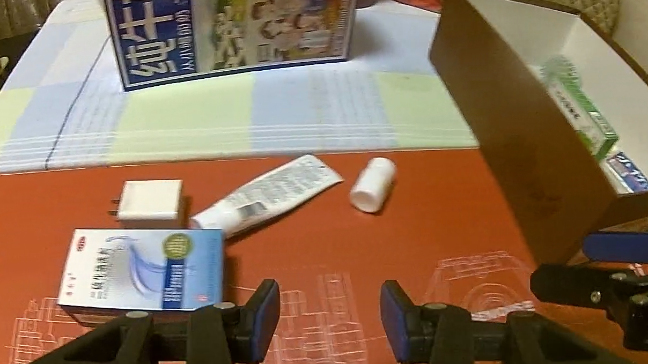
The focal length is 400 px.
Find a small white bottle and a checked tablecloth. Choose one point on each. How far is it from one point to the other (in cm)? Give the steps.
Small white bottle: pixel (373, 184), depth ≈ 33.6 cm
Checked tablecloth: pixel (289, 113), depth ≈ 41.4 cm
Offset in the image plane ≈ 11.0 cm
Depth offset = 41.4 - 33.6 = 7.8 cm
Straight-line distance = √(offset in the image plane² + depth offset²) = √(11.0² + 7.8²) = 13.5 cm
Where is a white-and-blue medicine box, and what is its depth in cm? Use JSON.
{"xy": [144, 272], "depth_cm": 24.3}
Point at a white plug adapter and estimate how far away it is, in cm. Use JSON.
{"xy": [152, 202], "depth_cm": 29.8}
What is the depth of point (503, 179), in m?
0.376
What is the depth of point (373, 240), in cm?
32.9
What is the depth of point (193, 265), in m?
0.252
